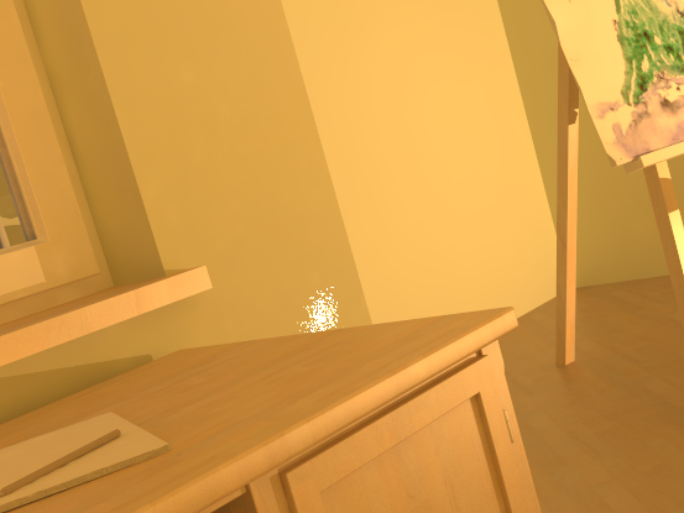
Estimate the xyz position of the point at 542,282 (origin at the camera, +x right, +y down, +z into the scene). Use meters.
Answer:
(0.97, 0.12, 5.25)

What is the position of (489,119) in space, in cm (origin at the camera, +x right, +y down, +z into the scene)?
(69, -64, 511)

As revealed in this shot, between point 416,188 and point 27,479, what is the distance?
361 cm

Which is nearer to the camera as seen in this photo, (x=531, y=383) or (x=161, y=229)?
(x=161, y=229)

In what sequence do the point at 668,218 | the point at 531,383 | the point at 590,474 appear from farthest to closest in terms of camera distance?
1. the point at 531,383
2. the point at 668,218
3. the point at 590,474

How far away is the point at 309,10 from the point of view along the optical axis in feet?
14.2

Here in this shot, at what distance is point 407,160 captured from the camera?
463 centimetres

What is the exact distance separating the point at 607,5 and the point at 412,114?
1.73 meters

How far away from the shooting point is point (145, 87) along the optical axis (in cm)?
191

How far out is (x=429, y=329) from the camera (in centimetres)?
138

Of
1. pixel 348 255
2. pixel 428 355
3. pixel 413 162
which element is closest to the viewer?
pixel 428 355

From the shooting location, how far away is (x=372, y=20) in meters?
4.59

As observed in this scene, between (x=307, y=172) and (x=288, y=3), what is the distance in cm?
223

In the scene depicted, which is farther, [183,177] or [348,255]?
[348,255]

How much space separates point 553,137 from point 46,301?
3.77 meters

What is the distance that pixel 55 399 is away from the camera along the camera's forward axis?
170cm

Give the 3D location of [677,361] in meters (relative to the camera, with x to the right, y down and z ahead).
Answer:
(1.12, 0.35, 3.56)

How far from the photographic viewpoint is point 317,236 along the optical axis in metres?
2.16

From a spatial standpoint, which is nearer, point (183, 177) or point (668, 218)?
point (183, 177)

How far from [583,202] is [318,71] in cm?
164

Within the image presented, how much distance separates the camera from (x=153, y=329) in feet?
6.06

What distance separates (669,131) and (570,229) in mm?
802

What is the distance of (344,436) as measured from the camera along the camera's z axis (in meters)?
1.16
